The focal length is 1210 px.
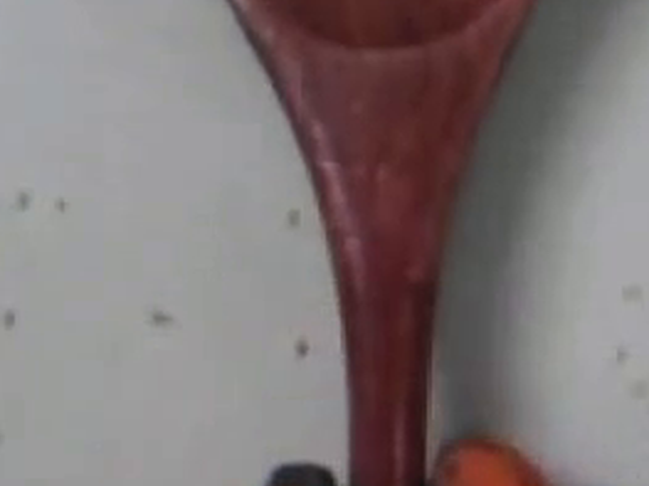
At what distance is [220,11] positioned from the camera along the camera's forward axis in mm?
131

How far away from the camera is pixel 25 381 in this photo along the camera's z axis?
0.133 m

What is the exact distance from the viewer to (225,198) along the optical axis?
131 mm

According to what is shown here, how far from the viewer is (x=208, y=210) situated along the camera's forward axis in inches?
5.17

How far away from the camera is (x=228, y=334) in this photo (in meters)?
0.131

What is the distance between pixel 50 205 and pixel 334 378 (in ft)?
0.117

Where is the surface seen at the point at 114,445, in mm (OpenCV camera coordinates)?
(-22, 22, 132)

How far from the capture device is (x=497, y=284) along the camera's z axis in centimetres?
13.0

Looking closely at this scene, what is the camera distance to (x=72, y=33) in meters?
0.132

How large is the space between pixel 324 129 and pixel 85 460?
4.7cm

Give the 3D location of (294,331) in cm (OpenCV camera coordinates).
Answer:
(-0.3, 1.0, 13.1)

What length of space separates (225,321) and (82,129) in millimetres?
26

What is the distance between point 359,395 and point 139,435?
0.101 ft

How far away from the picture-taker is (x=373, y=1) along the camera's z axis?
11.3 cm

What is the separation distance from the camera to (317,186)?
114mm

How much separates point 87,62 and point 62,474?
0.044 metres

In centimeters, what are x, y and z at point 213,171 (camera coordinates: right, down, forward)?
(-1.2, -0.8, 13.1)

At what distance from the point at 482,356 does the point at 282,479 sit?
2.9 cm
